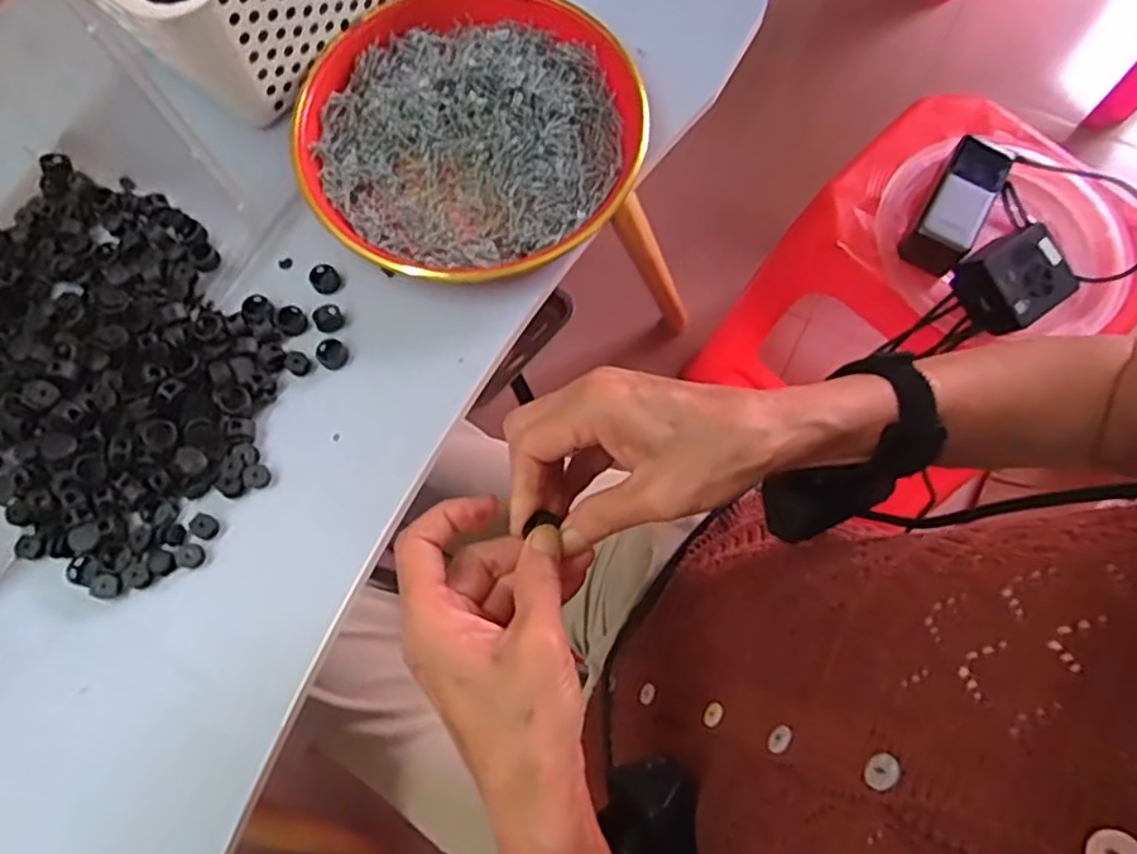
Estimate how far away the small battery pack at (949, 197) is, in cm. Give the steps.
Opposite edges: (992, 145), (919, 269)
Physical size ~ 14.0 cm
Size in the image = sqrt((992 - 919)**2 + (269 - 145)**2) = 144 px
Focal length ~ 730 px
Depth = focal length * physical size / size in the image = 730 * 14.0 / 144 = 71.0 cm
